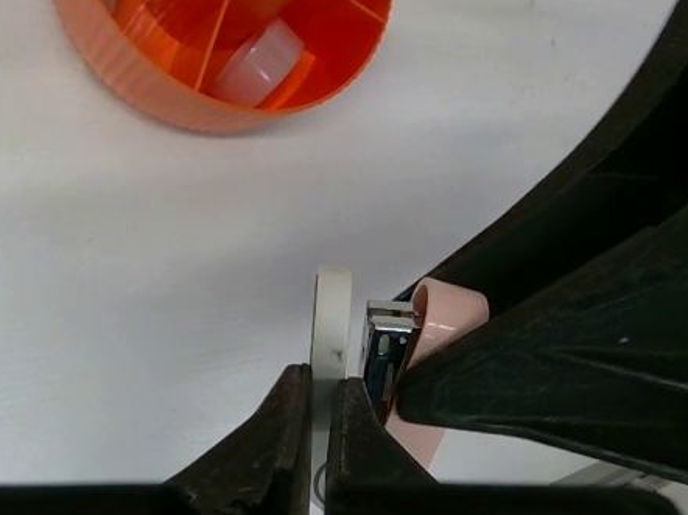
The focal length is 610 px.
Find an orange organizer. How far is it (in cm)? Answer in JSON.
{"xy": [192, 25], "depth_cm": 28.3}
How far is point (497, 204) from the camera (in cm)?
47.0
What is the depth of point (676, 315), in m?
0.127
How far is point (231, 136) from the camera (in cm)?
35.6
